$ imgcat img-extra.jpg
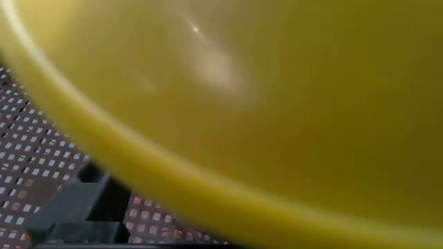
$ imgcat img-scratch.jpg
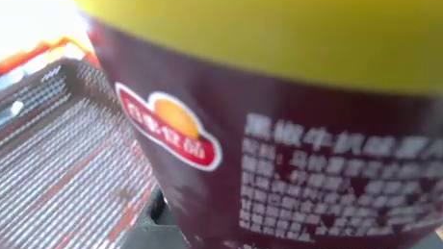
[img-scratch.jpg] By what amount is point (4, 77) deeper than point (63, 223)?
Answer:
approx. 8.8 cm
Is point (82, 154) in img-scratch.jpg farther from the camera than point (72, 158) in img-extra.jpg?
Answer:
yes
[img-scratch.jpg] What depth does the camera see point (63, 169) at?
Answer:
approx. 52.8 cm
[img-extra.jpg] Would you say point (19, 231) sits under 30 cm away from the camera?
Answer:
yes
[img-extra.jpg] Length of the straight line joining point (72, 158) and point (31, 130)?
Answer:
approx. 5.8 cm
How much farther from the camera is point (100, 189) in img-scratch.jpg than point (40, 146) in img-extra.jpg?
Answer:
27.4 cm
